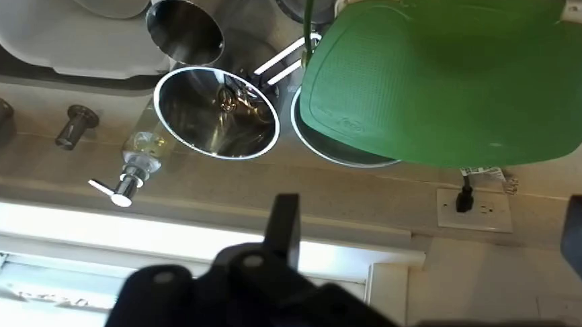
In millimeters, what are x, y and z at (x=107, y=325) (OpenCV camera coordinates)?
(-34, 31, 97)

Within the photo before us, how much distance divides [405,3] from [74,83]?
2.269 feet

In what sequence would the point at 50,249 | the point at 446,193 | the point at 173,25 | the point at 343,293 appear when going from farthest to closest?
1. the point at 50,249
2. the point at 446,193
3. the point at 173,25
4. the point at 343,293

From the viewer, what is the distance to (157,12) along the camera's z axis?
520 mm

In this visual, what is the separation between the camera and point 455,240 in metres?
0.799

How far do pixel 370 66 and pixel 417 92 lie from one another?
4.8 cm

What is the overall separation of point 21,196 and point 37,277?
0.521 ft

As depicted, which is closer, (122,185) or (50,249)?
(122,185)

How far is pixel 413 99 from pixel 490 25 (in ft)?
0.300

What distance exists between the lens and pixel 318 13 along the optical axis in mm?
625

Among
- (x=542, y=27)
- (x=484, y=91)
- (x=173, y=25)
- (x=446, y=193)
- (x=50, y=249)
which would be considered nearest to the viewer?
(x=542, y=27)

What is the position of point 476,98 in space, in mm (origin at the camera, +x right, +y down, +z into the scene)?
(157, -55, 405)

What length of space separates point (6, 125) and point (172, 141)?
0.377 meters

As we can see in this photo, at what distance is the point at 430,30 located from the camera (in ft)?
1.195

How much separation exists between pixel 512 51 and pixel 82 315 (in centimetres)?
75.5

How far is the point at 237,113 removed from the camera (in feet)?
2.585

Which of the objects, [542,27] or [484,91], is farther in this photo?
[484,91]

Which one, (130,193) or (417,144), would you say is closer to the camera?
(417,144)

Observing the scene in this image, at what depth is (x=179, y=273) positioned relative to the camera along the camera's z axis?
0.112 metres

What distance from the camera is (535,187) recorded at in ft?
2.722

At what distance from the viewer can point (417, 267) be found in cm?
76.9

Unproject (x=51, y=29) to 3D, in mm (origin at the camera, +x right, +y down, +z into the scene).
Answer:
(-419, -236, 912)

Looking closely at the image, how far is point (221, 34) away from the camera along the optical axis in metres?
0.507
